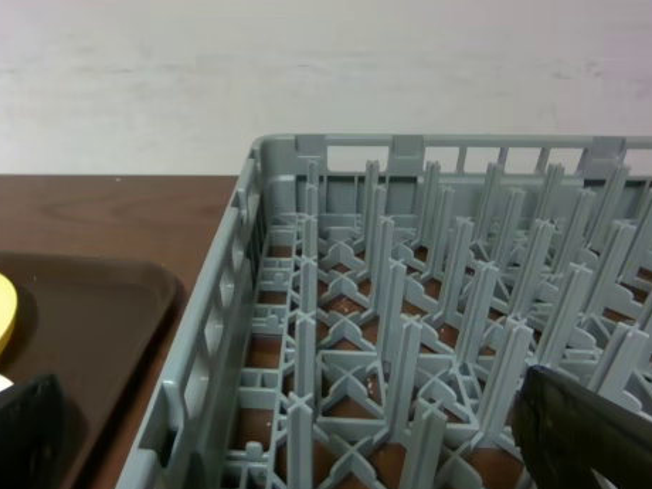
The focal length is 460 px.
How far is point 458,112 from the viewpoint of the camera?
0.572 metres

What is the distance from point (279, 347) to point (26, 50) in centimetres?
48.3

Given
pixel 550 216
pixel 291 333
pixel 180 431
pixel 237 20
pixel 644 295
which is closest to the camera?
pixel 180 431

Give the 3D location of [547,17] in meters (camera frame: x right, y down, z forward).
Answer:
(0.241, -0.249, 0.524)

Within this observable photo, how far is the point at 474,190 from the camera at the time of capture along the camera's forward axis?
453 mm

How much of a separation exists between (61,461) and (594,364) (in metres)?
0.338

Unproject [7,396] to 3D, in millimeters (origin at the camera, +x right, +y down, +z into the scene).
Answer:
(-55, 27, 75)

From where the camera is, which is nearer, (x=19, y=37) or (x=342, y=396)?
(x=342, y=396)

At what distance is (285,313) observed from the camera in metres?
0.351

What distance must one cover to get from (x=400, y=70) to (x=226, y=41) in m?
0.205

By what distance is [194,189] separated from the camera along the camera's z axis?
0.570 m

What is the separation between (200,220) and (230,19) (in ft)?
0.752

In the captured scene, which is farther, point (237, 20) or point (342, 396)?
point (237, 20)

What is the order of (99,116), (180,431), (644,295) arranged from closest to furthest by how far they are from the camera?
(180,431) → (644,295) → (99,116)

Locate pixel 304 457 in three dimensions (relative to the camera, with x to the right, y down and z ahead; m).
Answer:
(-0.010, 0.094, 0.203)

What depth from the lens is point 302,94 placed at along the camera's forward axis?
552mm

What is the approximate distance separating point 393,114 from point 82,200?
395 mm

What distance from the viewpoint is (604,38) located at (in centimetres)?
53.9

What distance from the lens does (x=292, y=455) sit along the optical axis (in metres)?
0.202

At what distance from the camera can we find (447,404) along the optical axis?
0.293 meters

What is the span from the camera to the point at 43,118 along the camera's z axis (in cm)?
55.9

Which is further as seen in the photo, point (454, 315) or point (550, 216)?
point (550, 216)

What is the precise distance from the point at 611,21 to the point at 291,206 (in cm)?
40.7
